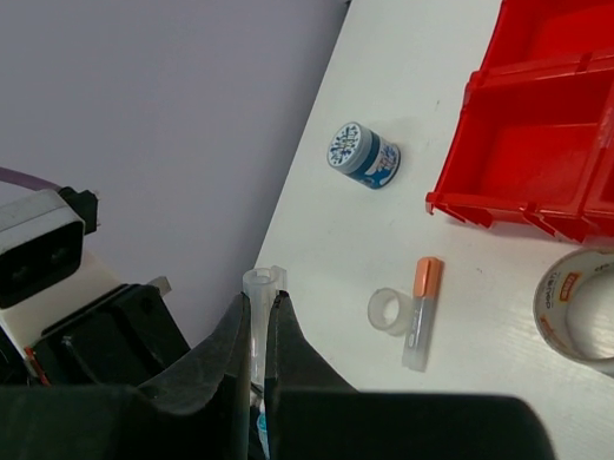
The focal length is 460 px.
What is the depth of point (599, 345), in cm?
34.5
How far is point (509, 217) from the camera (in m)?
0.416
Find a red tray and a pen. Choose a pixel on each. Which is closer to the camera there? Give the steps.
Red tray: pixel (545, 138), depth: about 43.3 cm
Pen: pixel (429, 269), depth: about 48.4 cm
Depths: 43.3 < 48.4
Closer to the camera: red tray
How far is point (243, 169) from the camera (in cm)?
83.7
